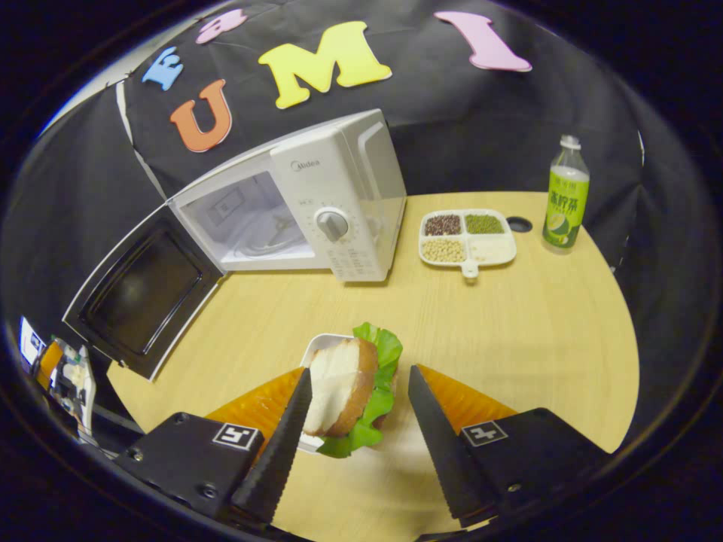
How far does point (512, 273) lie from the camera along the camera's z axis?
29.1 centimetres

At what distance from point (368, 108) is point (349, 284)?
1.715 ft

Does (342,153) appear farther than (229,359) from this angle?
No

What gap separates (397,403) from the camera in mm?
211

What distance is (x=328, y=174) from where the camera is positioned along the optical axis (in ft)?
0.760

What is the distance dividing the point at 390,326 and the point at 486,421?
22.8cm

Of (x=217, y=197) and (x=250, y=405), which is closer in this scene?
(x=250, y=405)

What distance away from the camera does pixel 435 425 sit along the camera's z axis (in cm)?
8.3

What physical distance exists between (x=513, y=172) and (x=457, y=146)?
169 millimetres

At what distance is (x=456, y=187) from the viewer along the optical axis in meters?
0.597

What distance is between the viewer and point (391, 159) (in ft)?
1.282

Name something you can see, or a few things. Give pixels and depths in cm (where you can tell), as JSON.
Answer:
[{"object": "small white dish", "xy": [322, 342]}, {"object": "sandwich", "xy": [352, 388], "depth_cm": 12.6}, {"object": "green drink bottle", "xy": [566, 196]}]

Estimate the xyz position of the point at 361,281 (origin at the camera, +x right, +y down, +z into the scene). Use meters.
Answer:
(0.001, 0.019, 0.372)

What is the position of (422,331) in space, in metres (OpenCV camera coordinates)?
(0.074, 0.081, 0.274)

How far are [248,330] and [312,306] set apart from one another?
12.2 cm

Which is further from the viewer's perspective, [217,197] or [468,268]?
[217,197]

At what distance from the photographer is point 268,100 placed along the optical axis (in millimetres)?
497

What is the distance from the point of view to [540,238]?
31.9 cm
